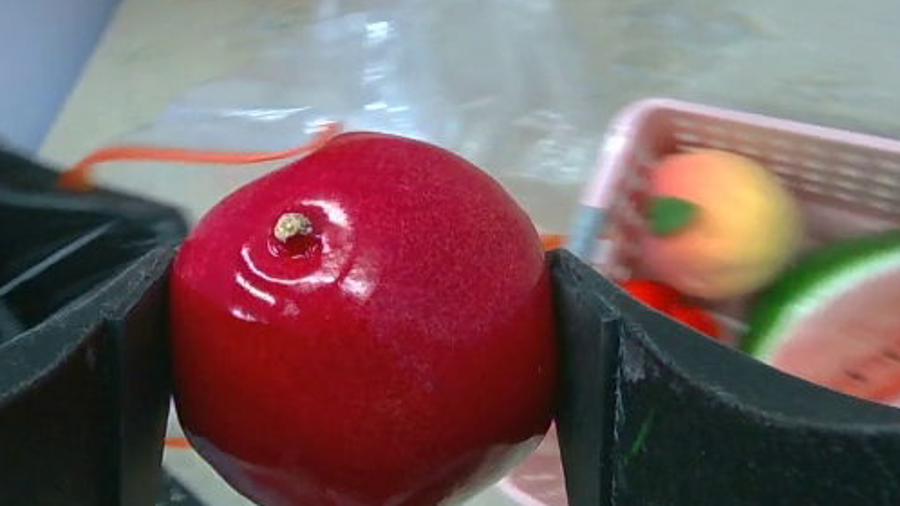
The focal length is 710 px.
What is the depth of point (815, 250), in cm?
33.8
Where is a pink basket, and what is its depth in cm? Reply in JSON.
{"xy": [857, 181], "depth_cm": 32.2}
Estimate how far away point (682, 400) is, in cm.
7.9
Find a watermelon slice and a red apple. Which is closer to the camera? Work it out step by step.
Watermelon slice: pixel (846, 322), depth ≈ 31.2 cm
Red apple: pixel (367, 371), depth ≈ 10.8 cm
Comparison: 10.8 < 31.2
Closer to the camera: red apple
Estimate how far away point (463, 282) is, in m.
0.114
